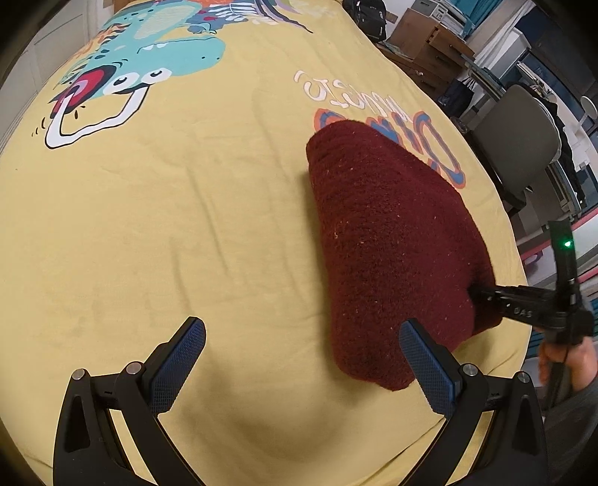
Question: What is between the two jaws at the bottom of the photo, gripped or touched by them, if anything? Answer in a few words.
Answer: Nothing gripped; right jaw by dark red fabric

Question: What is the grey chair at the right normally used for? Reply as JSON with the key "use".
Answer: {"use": "sitting on"}

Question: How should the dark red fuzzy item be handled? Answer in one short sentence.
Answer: Pinch a fold of the soft fabric near an edge and lift it gently so it doesn't snag.

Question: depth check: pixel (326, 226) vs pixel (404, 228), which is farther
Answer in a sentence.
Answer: Of pixel (326, 226) and pixel (404, 228), the one sitting further away is pixel (326, 226).

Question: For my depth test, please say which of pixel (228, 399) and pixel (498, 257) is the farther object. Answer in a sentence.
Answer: Between pixel (228, 399) and pixel (498, 257), the more distant from the lens is pixel (498, 257).

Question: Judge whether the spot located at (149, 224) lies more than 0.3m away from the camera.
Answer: no

